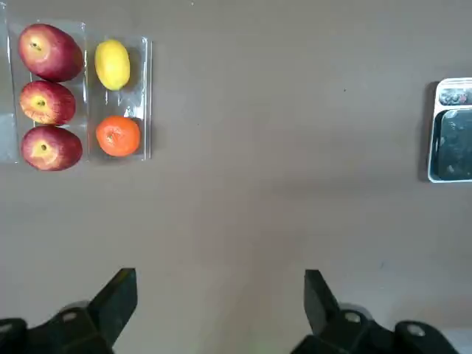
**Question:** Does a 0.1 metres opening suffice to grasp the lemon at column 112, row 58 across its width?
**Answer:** Yep

